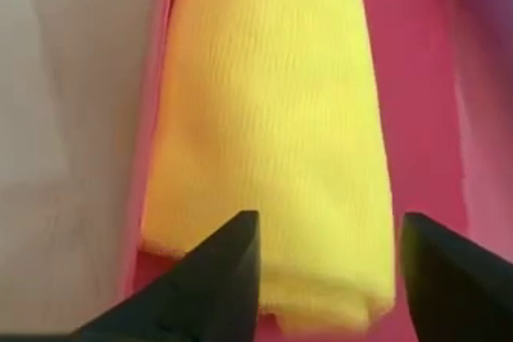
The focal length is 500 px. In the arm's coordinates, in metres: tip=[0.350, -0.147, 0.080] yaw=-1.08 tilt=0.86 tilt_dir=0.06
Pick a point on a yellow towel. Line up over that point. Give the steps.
Yellow towel: at (267, 139)
Spot straight below the gripper: (259, 274)
Gap right in the picture ≈ 0.000 m
Gap up in the picture ≈ 0.042 m
Picture right, in the arm's axes = (cos(yaw), sin(yaw)) = (cos(-1.08), sin(-1.08)) = (0.471, -0.882)
Picture up, in the arm's axes = (-sin(yaw), cos(yaw)) = (0.882, 0.471)
Move = gap right · picture right + gap up · picture up = 0.000 · (0.471, -0.882) + 0.042 · (0.882, 0.471) = (0.037, 0.020) m
Goal = tip + move = (0.350, -0.147) + (0.037, 0.020) = (0.387, -0.127) m
Distance to move = √(0.037² + 0.020²) = 0.042 m
Lined up already (within 0.02 m)? 0.042 ≥ 0.02, so no
